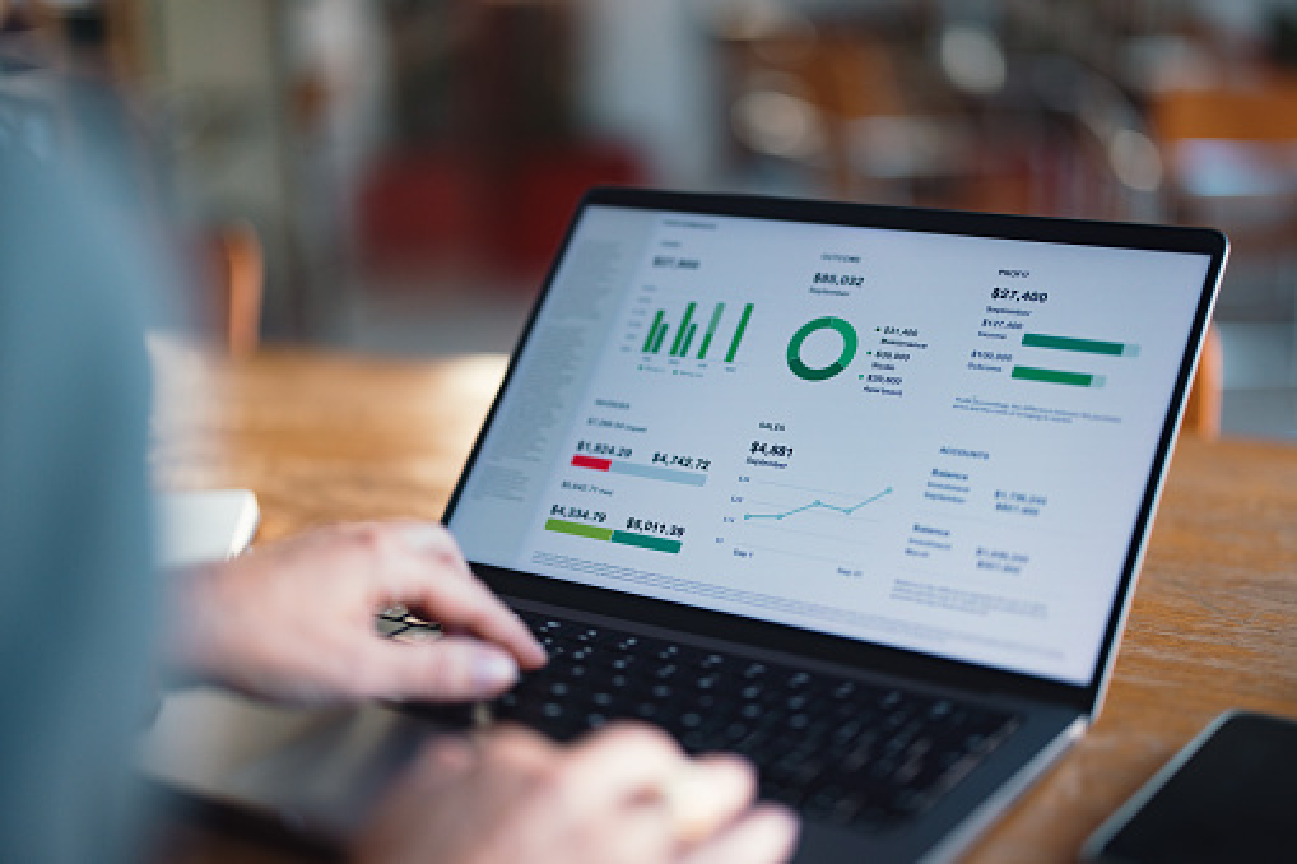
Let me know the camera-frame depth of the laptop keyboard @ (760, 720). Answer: 86.5 cm
